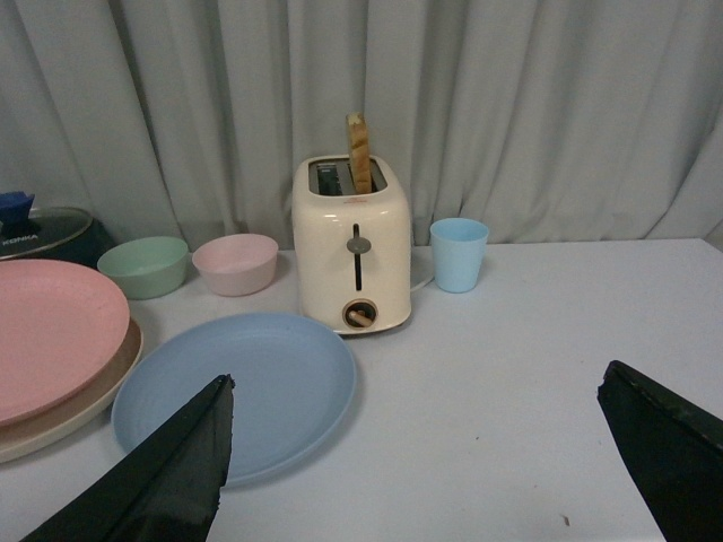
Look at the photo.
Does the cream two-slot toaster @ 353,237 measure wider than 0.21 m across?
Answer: No
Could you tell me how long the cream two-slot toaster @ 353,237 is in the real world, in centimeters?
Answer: I'd guess 19.2 cm.
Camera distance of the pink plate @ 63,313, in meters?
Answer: 0.524 m from the camera.
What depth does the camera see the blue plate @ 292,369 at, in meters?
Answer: That's 0.479 m.
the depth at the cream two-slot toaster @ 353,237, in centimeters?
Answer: The camera is 46.2 cm from the cream two-slot toaster @ 353,237.
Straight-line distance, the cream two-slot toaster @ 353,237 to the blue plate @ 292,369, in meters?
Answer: Around 0.155 m, point to point.
